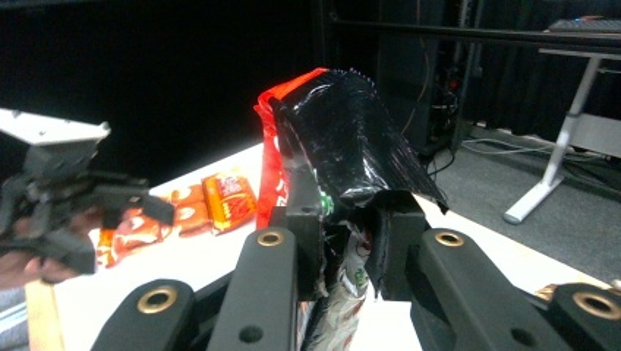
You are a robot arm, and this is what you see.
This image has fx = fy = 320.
Pixel 467,246 sits 6.8 cm from the camera.
Along the camera's viewing axis, pixel 35,329 is 41.2 cm out.
Pixel 435,126 appears at a camera distance of 179.5 cm.
